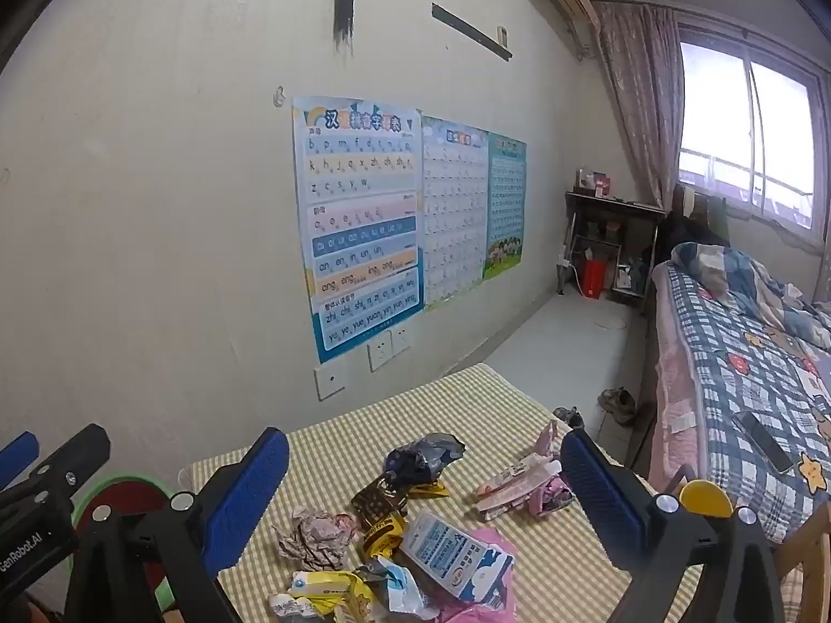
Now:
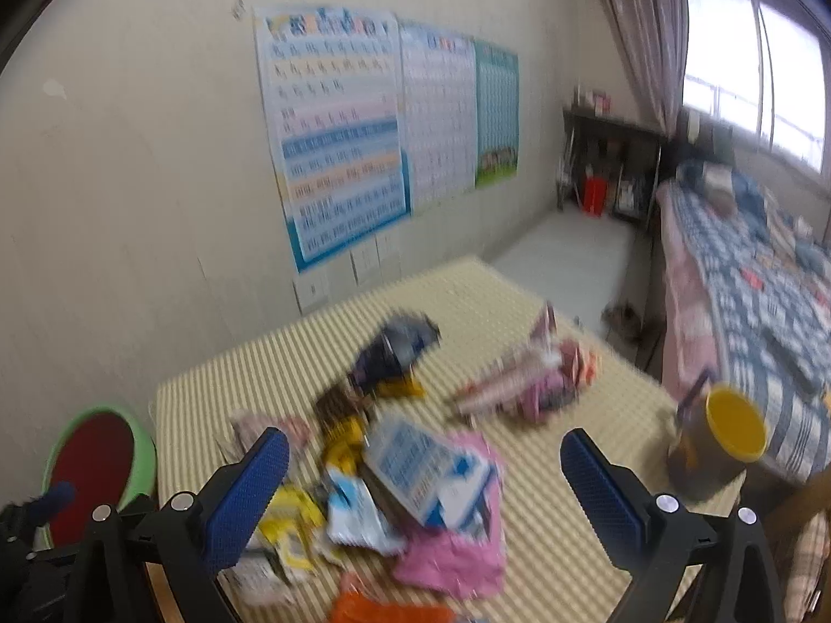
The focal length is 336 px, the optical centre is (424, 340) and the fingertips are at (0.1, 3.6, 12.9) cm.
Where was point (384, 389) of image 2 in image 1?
[415, 492]
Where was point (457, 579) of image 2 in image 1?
out of view
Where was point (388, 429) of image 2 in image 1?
[424, 525]
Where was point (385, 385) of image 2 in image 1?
[416, 489]
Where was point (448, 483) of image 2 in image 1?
[478, 569]
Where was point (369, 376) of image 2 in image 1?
[400, 478]
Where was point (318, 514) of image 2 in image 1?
[368, 592]
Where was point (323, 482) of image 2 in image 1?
[367, 565]
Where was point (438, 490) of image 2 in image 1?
[471, 575]
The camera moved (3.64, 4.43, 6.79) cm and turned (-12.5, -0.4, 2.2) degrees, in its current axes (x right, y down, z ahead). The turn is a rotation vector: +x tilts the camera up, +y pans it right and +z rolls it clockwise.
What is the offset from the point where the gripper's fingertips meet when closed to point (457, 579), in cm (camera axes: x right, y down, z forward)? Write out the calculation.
Match in image 1: out of view, so can't triangulate
Depth ~ 18.2 cm
Right of the camera ~ 2.2 cm
Down from the camera ~ 15.9 cm
From the fingertips = (right, down, depth) - fingertips = (2.2, 15.9, 18.2) - (0.1, 3.6, 12.9) = (2.1, 12.3, 5.3) cm
Would closing now pinch that exact spot? no
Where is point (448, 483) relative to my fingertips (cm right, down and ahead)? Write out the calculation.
Match in image 1: (478, 569)
Lens distortion: too large to triangulate
Depth ~ 18.6 cm
Right of the camera ~ 1.4 cm
Down from the camera ~ 8.4 cm
From the fingertips = (right, down, depth) - fingertips = (1.4, 8.4, 18.6) - (0.1, 3.6, 12.9) = (1.3, 4.8, 5.7) cm
Would closing now pinch that exact spot? no
